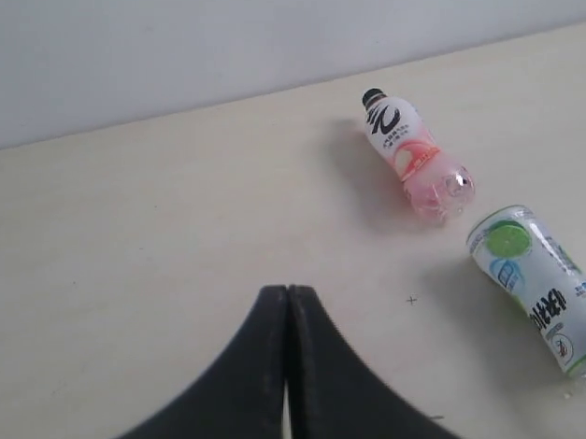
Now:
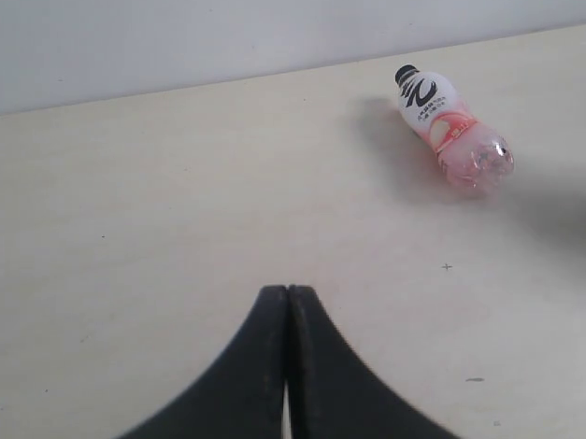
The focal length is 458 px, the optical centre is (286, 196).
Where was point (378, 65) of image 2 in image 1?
[346, 85]
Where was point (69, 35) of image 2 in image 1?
[31, 74]
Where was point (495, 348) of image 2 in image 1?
[456, 386]
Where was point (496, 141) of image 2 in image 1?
[457, 171]
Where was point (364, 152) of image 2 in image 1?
[333, 180]
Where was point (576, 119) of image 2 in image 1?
[541, 135]
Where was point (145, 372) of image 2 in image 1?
[114, 429]
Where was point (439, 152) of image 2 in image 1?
[404, 181]
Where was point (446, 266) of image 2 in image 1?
[410, 300]
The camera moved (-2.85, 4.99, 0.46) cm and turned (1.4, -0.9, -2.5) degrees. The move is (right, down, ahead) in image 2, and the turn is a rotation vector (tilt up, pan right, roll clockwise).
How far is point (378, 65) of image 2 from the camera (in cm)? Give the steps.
In image 1: (346, 85)
Lens distortion: small
Without the rotation = (346, 85) rotated by (-1.4, 0.9, 2.5) degrees = (358, 99)
Parallax in y = 99 - 65 = 34 px
Pixels from centre = 99 - 196 = -97 px
Depth = (focal length * move down - pixels from centre * move ahead) / parallax = (458 * 4.99 - (-97) * 0.46) / 34 = (2285.42 - (-44.62)) / 34 = 2330.04 / 34 = 68.5 cm
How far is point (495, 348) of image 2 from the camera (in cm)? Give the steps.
In image 1: (456, 386)
Lens distortion: small
Without the rotation = (456, 386) rotated by (-1.4, 0.9, 2.5) degrees = (457, 408)
Parallax in y = 408 - 348 = 60 px
Pixels from centre = 408 - 196 = 212 px
Depth = (focal length * move down - pixels from centre * move ahead) / parallax = (458 * 4.99 - 212 * 0.46) / 60 = (2285.42 - 97.52) / 60 = 2187.9 / 60 = 36.5 cm
